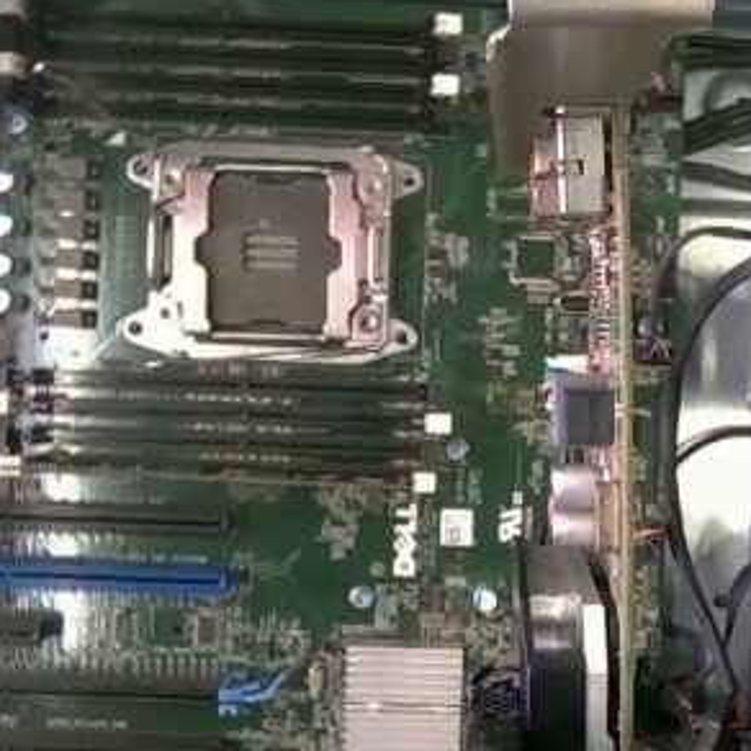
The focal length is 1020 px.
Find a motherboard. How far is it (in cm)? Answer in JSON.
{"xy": [232, 374], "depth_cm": 35.6}
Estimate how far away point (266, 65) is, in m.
0.353
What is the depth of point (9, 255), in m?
0.352
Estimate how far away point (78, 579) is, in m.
0.356
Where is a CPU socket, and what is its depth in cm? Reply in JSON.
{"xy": [266, 232], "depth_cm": 35.4}
